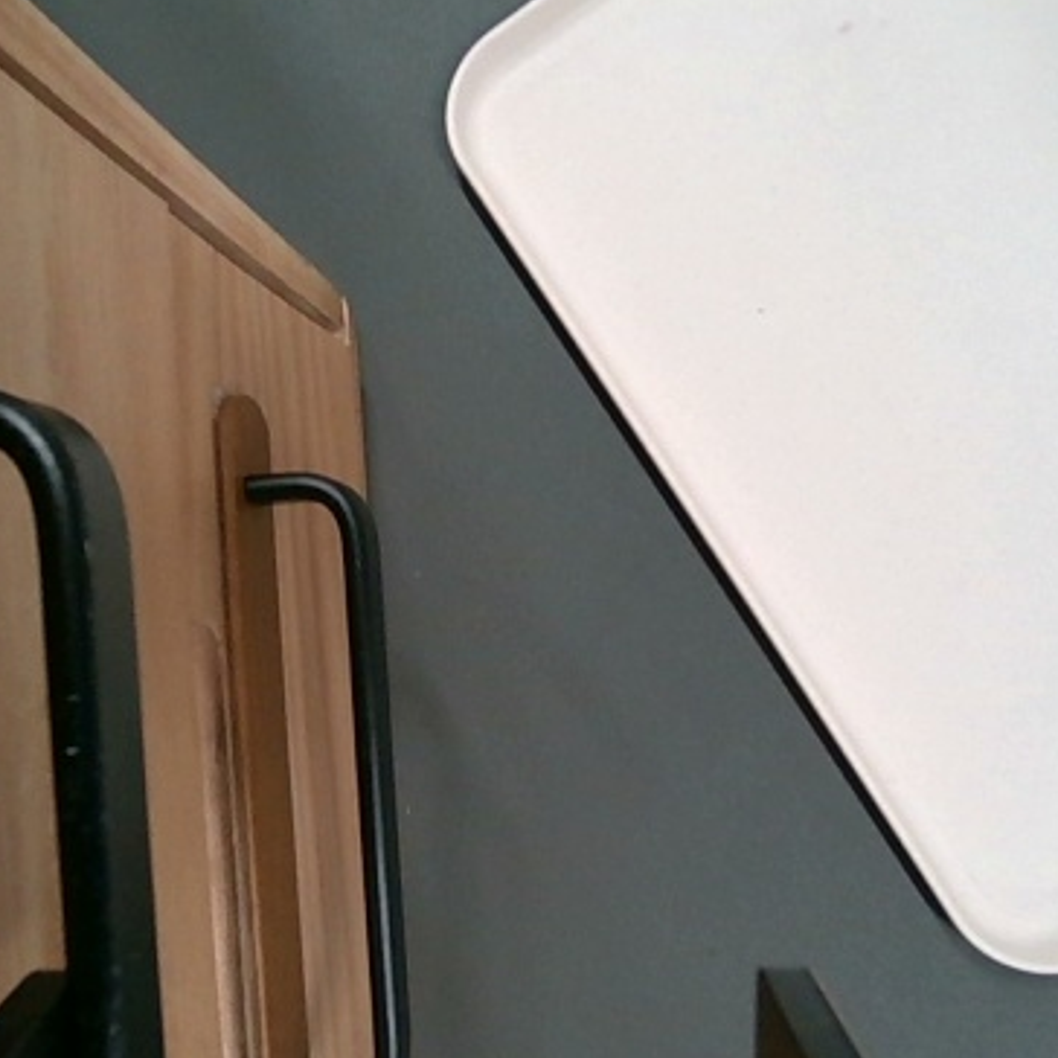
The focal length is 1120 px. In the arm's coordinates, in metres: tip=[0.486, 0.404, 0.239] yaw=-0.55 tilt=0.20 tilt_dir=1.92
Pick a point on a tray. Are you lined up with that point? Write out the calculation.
Tray: pixel (966, 239)
Going straight down, the gripper lands at: (572, 746)
Offset right in the picture ~ 0.137 m
Offset up in the picture ~ 0.172 m
Picture right, in the arm's axes = (cos(yaw), sin(yaw)) = (cos(-0.55), sin(-0.55)) = (0.853, -0.523)
Picture up, in the arm's axes = (-sin(yaw), cos(yaw)) = (0.523, 0.853)
Move = offset right * picture right + offset up * picture up = 0.137 * (0.853, -0.523) + 0.172 * (0.523, 0.853) = (0.207, 0.075) m
Goal = tip + move = (0.486, 0.404) + (0.207, 0.075) = (0.693, 0.479) m
Length of the move = sqrt(0.207**2 + 0.075**2) = 0.220 m
Lined up (within 0.02 m)? 0.220 >= 0.02, so no
